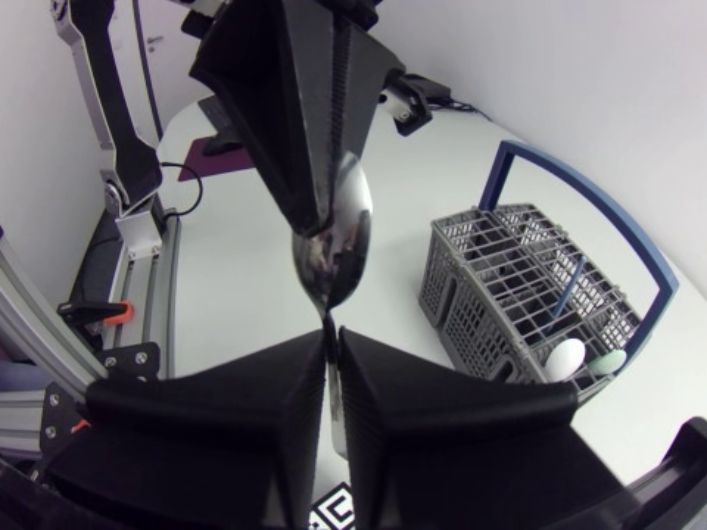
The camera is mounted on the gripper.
Any idea how far the metal spoon @ (333,249) is from the white utensil @ (567,358)?
A: 5 in
B: 8 in
C: 18 in
D: 12 in
B
Any idea how far the spot at pixel (604,218) is from the basket @ (541,301)?
A: 60 in
B: 20 in
C: 106 in
D: 34 in
B
Any idea how far the spot at pixel (476,276) is from the spot at pixel (295,218)?
A: 9 in
B: 4 in
A
Any idea how far the spot at pixel (321,18) is from the spot at pixel (414,94)?
A: 3 in
B: 7 in
C: 2 in
A
Any idea how far the spot at pixel (109,143) is from the spot at pixel (234,133)?
A: 18 in
B: 28 in
A
closest to cam between the white utensil @ (567,358) and the metal spoon @ (333,249)?
A: the white utensil
B: the metal spoon
B
Camera-to-basket @ (541,301) range?
A: 17 in
B: 10 in
B
